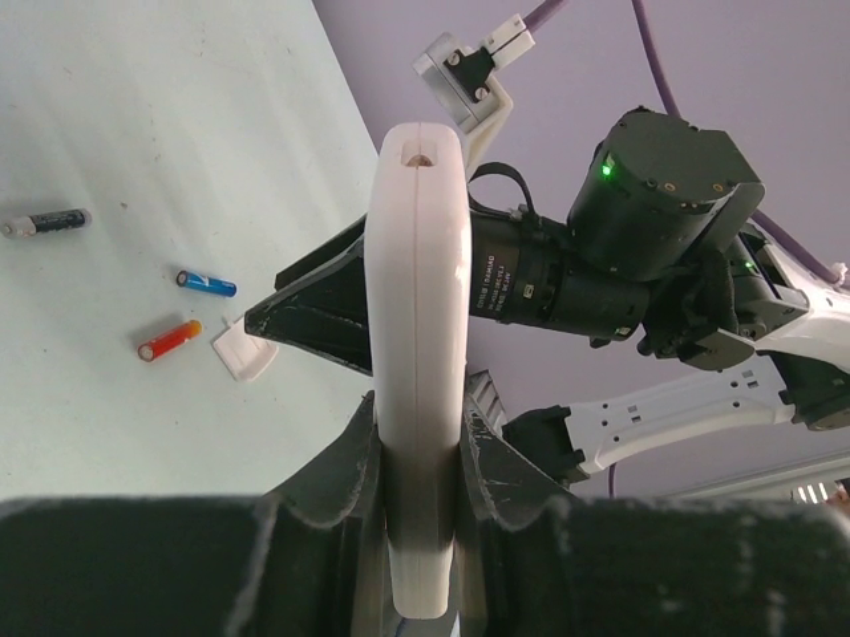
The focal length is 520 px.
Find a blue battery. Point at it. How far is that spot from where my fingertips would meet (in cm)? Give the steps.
Where the fingertips would meet: pixel (422, 384), depth ≈ 14.9 cm
Blue battery: pixel (187, 279), depth ≈ 32.6 cm
Ahead = object depth - fingertip depth = 32.6 - 14.9 = 17.7 cm
Right of the fingertips ≈ -15.1 cm
Down from the fingertips ≈ -4.5 cm
Total distance = √(ahead² + right² + down²) = √(17.7² + (-15.1)² + (-4.5)²) = 23.7 cm
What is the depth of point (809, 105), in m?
0.687
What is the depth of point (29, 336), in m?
0.234
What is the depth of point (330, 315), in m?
0.264
